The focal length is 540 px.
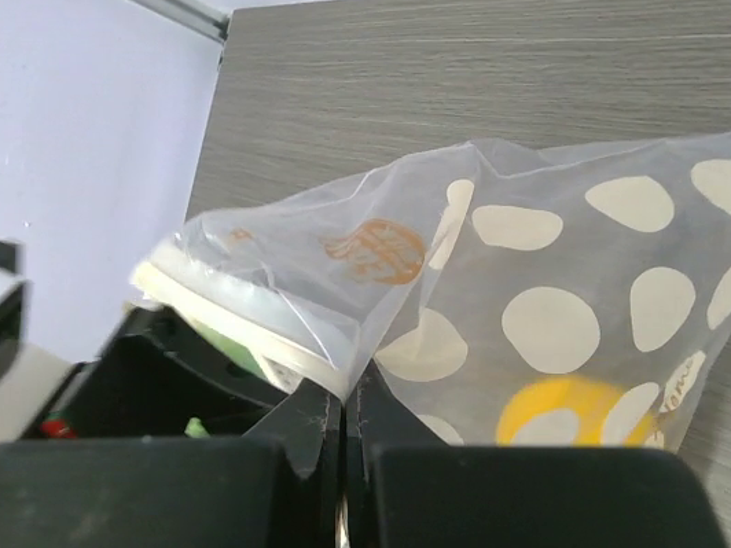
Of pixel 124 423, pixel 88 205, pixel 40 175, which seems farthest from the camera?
pixel 88 205

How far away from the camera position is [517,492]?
3.2 cm

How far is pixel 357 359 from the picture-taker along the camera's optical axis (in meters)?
0.12

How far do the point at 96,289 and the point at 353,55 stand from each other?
18.13 inches

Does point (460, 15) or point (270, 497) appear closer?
point (270, 497)

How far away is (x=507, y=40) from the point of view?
0.41m

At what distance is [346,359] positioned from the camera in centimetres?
12.0

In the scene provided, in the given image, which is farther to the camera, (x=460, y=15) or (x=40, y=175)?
(x=40, y=175)

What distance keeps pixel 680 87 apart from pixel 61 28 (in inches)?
24.42

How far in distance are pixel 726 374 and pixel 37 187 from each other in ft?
2.29

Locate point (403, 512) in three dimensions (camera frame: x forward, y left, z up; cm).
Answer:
(3.2, -0.2, -1.4)

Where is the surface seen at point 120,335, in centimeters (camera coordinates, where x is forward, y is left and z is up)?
(20.0, 9.2, -2.3)

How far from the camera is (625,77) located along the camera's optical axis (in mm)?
349

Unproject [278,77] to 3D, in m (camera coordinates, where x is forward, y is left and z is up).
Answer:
(0.593, 0.096, 0.214)

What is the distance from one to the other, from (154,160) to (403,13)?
1.319 ft

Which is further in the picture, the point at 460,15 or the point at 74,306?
the point at 74,306

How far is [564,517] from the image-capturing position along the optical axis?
3.1 cm

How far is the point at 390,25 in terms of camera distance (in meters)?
0.49

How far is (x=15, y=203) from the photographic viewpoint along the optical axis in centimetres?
62.1

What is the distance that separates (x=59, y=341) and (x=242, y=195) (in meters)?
0.33

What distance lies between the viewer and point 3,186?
608 mm

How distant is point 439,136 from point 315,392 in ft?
1.21

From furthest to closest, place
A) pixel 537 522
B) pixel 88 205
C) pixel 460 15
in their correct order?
pixel 88 205, pixel 460 15, pixel 537 522
